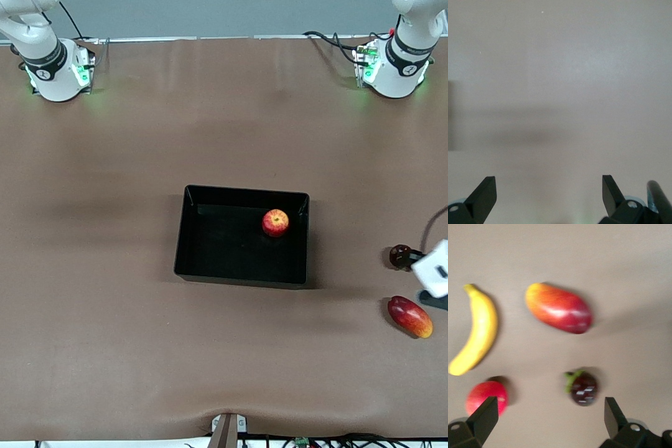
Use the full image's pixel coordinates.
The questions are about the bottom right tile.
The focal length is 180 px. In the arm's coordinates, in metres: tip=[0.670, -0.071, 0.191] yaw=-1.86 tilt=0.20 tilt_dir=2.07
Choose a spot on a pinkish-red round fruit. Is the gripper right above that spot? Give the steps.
Pinkish-red round fruit: at (485, 389)
Going straight down, the gripper lands at: (570, 347)
Offset right in the picture ≈ -0.163 m
Offset up in the picture ≈ -0.073 m
Picture right, in the arm's axes = (cos(yaw), sin(yaw)) = (cos(-1.86), sin(-1.86)) = (-0.285, -0.958)
Picture up, in the arm's axes = (-sin(yaw), cos(yaw)) = (0.958, -0.285)
Move = offset right × picture right + offset up × picture up = -0.163 × (-0.285, -0.958) + (-0.073) × (0.958, -0.285) = (-0.023, 0.177) m
Goal = tip + move = (0.670, -0.071) + (-0.023, 0.177) = (0.647, 0.106) m
Distance to move = √((-0.023)² + 0.177²) = 0.178 m
Lined up (within 0.02 m)? 0.178 ≥ 0.02, so no
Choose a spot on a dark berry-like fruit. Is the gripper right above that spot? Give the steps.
Dark berry-like fruit: at (582, 387)
Going straight down, the gripper lands at: (570, 347)
Offset right in the picture ≈ 0.023 m
Offset up in the picture ≈ -0.060 m
Picture right, in the arm's axes = (cos(yaw), sin(yaw)) = (cos(-1.86), sin(-1.86)) = (-0.285, -0.958)
Picture up, in the arm's axes = (-sin(yaw), cos(yaw)) = (0.958, -0.285)
Move = offset right × picture right + offset up × picture up = 0.023 × (-0.285, -0.958) + (-0.060) × (0.958, -0.285) = (-0.064, -0.005) m
Goal = tip + move = (0.670, -0.071) + (-0.064, -0.005) = (0.606, -0.076) m
Distance to move = √((-0.064)² + (-0.005)²) = 0.064 m
Lined up (within 0.02 m)? 0.064 ≥ 0.02, so no
